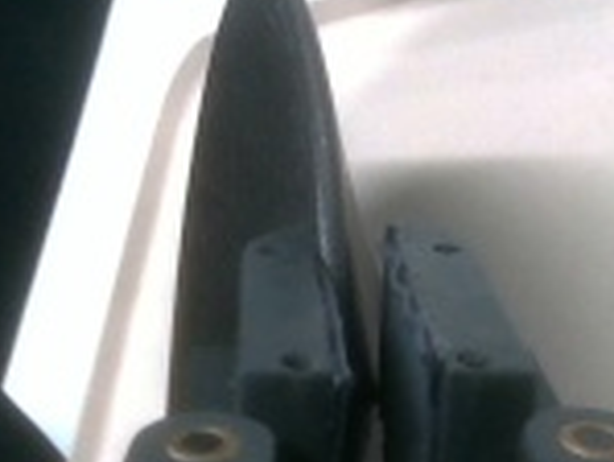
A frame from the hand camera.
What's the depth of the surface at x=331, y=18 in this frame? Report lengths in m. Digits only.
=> 0.287
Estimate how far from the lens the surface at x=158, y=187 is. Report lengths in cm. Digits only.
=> 37.3
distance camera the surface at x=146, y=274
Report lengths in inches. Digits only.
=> 14.5
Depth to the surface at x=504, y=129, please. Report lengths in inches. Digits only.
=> 8.1
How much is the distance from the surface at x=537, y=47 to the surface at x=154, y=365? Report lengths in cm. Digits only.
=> 20.1
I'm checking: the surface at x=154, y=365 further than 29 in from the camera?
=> nope
